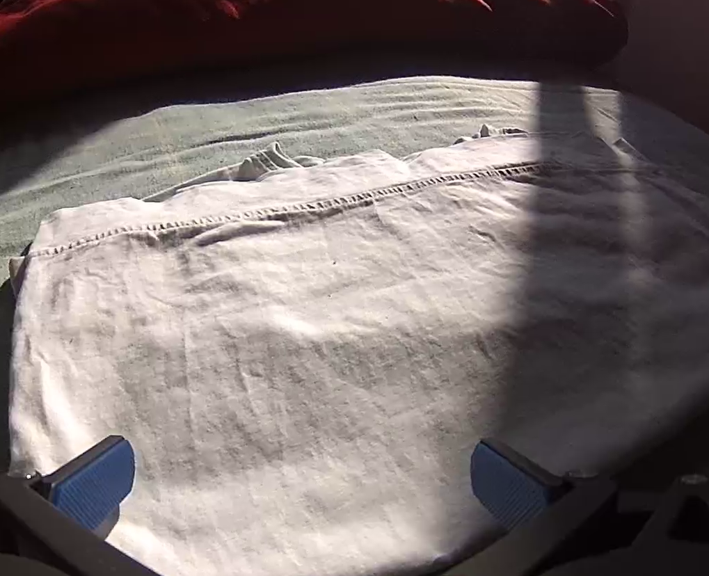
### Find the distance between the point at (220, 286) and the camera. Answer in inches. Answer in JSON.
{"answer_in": 8.9}

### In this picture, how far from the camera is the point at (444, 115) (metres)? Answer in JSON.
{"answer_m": 0.444}

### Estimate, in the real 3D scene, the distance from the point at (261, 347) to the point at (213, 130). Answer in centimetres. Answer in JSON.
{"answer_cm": 25.8}

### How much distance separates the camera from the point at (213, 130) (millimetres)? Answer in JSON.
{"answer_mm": 394}

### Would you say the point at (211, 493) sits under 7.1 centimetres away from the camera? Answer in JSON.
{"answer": false}

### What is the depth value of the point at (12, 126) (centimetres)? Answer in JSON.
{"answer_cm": 41.2}

